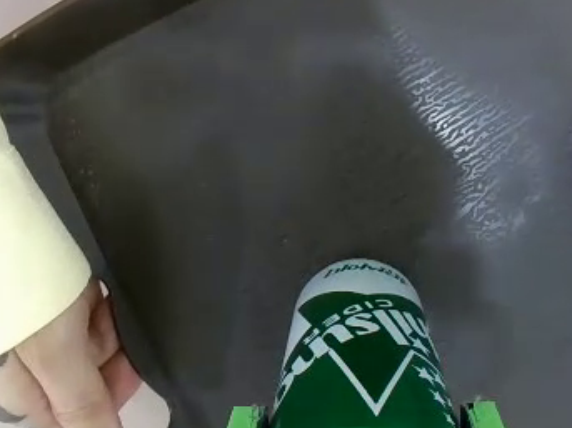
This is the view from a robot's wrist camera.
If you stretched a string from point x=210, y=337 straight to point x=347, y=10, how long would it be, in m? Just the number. 0.146
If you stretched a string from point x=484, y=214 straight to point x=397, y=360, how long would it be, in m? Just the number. 0.110
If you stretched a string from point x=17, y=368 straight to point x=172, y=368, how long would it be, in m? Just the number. 0.080
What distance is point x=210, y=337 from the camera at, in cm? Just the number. 25.6
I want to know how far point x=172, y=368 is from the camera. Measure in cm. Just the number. 26.2
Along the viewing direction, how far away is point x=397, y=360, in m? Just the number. 0.140
